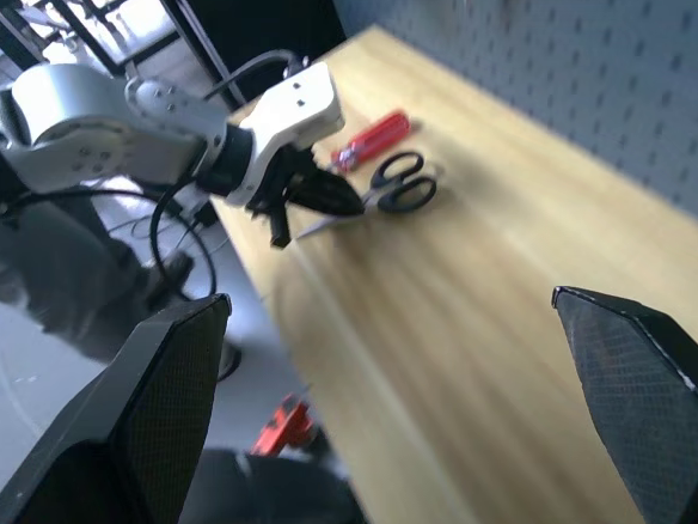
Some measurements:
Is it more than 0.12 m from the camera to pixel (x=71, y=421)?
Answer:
No.
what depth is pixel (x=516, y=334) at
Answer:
0.312 m.
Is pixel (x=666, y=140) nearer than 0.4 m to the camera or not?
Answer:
Yes.
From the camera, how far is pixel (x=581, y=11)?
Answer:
0.300 m.
